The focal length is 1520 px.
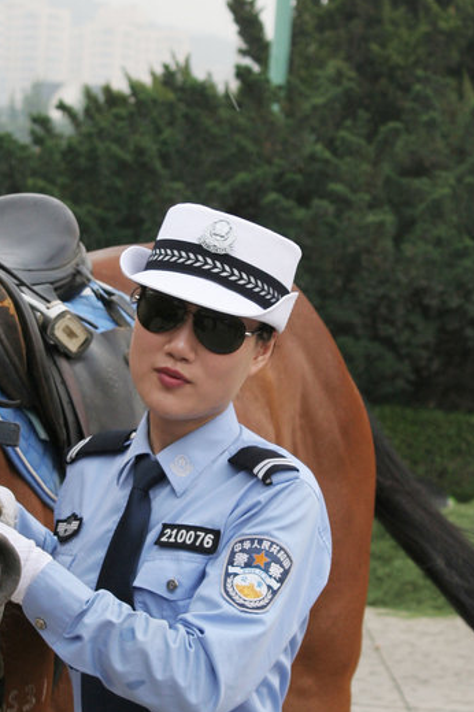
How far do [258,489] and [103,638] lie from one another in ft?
0.97

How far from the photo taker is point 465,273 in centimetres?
1103

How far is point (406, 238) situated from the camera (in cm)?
1139

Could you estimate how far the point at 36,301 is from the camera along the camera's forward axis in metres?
3.27

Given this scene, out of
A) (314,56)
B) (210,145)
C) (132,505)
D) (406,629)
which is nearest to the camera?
(132,505)

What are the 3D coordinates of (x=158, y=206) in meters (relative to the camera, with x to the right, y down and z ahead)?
(-0.59, -1.12, 11.26)

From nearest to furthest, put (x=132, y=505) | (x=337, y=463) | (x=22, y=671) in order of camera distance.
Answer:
(x=132, y=505), (x=22, y=671), (x=337, y=463)

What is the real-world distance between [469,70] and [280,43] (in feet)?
17.8

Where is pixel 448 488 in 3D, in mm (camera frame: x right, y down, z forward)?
(1647, 1028, 11833)

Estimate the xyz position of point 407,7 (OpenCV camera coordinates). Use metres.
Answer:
(1.96, -4.01, 17.34)

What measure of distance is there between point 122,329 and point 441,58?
40.4 feet

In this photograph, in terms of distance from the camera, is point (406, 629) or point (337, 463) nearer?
point (337, 463)

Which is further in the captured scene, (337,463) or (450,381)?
(450,381)

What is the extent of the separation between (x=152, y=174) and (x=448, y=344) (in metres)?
2.65

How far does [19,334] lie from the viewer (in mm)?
3061

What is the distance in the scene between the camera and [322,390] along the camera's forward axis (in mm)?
4027

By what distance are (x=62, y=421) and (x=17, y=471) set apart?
224 mm

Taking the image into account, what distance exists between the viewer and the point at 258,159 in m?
11.6

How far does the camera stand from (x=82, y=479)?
2197mm

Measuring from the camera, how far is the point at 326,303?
11110mm

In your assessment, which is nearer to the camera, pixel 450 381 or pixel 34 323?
pixel 34 323

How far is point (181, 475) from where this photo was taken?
2054mm

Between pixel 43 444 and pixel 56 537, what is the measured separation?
0.87m
